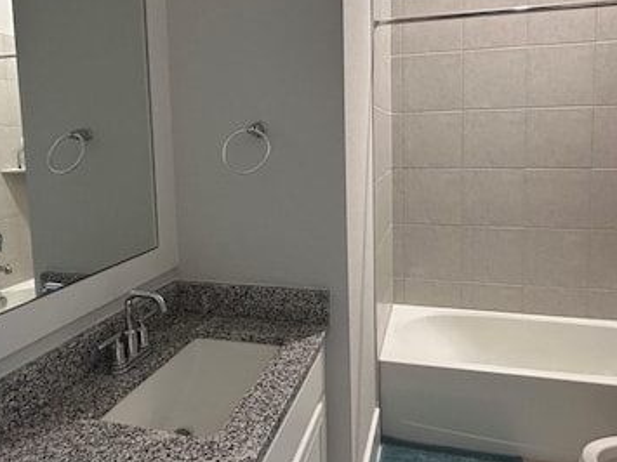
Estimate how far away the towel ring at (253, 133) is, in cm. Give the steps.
Edges: (249, 123), (249, 174)
Actual span: about 16.8 cm
Span in the image = 174 - 123 = 51 px
Focal length: about 470 px
Depth = focal length * actual span / span in the image = 470 * 16.8 / 51 = 154.8 cm
